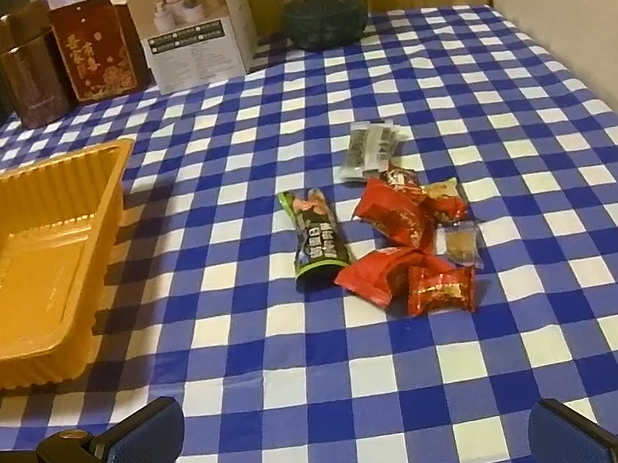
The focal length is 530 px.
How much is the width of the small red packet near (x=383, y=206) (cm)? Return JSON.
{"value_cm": 3.2}
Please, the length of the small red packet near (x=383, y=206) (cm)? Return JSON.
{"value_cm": 6.2}
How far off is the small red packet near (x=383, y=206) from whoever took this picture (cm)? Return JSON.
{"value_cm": 37.4}
